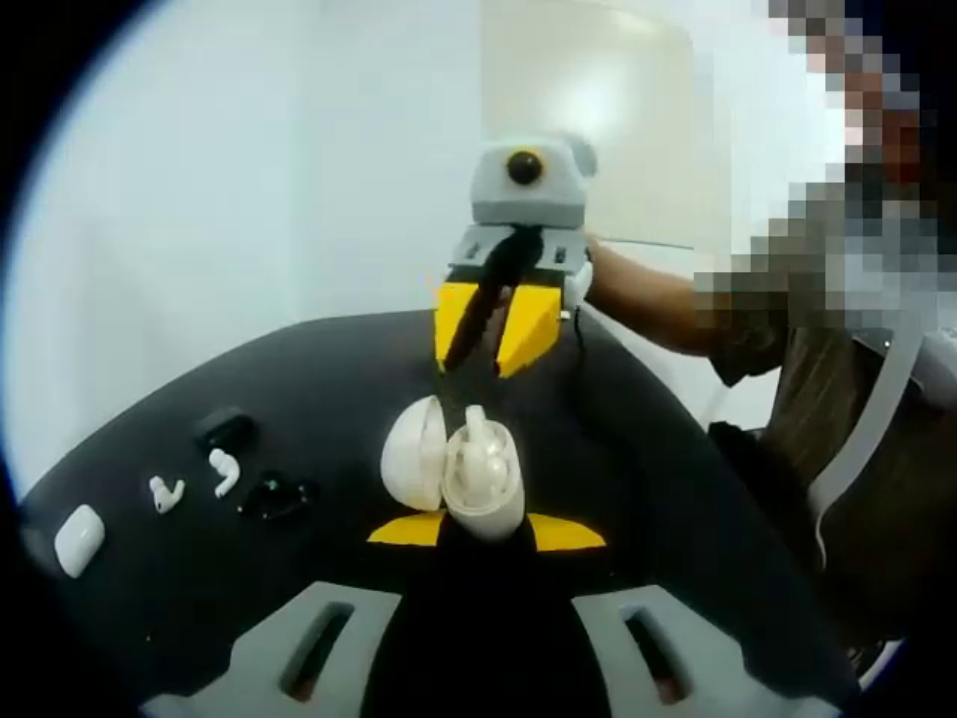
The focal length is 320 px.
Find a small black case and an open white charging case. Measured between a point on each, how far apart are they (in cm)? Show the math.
Small black case: pixel (225, 430), depth ≈ 18.1 cm
Open white charging case: pixel (456, 473), depth ≈ 9.7 cm
Gap across the image ≈ 19.7 cm
Depth gap = 18.1 - 9.7 = 8.4 cm
Straight-line distance = √(gap across the image² + depth gap²) = √(19.7² + 8.4²) = 21.4 cm
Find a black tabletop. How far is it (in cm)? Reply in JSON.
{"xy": [329, 389], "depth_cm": 27.2}
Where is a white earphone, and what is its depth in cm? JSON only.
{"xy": [479, 433], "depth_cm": 10.0}
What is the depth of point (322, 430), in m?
0.201
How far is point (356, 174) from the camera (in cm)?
57.4
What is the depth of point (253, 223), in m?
0.492
